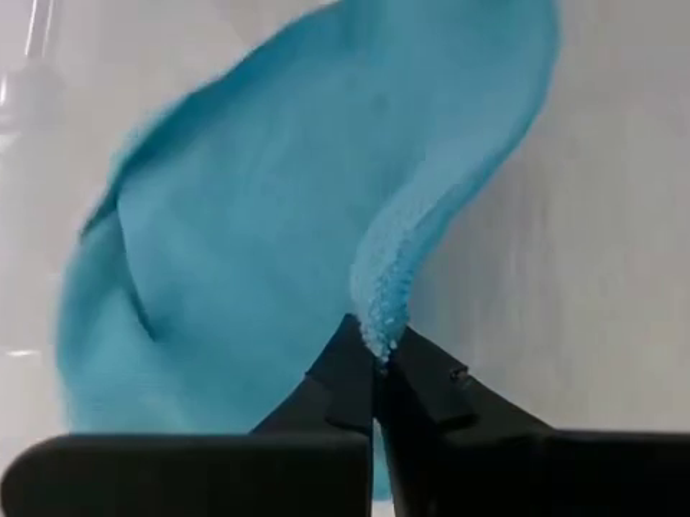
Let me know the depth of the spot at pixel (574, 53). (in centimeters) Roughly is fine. Approx. 27 centimeters.
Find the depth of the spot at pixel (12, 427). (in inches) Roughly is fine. Approx. 11 inches.
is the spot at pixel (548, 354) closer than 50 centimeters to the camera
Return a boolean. True
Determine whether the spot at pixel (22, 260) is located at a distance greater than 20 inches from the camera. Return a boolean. False
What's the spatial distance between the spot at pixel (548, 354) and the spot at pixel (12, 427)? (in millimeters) Approx. 325 millimeters.
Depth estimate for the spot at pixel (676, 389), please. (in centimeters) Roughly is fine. Approx. 21 centimeters.
